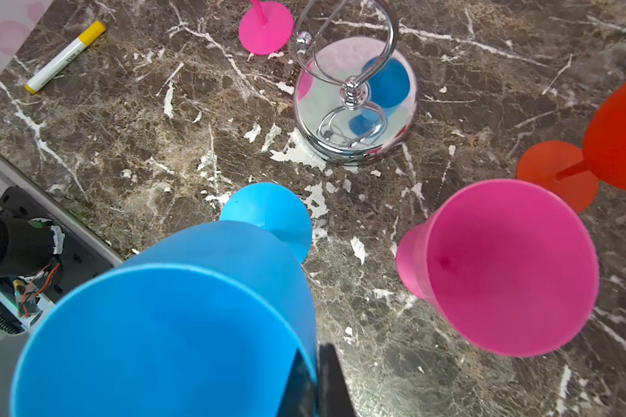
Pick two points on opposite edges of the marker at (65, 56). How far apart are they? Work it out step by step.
Physical size ≈ 13.8 cm
Edge pixels: (28, 90), (102, 24)
Size in the image = √((102 - 28)² + (90 - 24)²) = 99 px
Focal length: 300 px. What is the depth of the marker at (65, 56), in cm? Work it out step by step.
Distance from the camera = focal length × physical size / size in the image = 300 × 13.8 / 99 = 41.8 cm
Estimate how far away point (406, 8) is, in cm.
37.8
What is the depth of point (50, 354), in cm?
7.9
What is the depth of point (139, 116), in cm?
41.1
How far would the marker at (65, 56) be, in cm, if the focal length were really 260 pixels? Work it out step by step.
Distance from the camera = focal length × physical size / size in the image = 260 × 13.8 / 99 = 36.2 cm
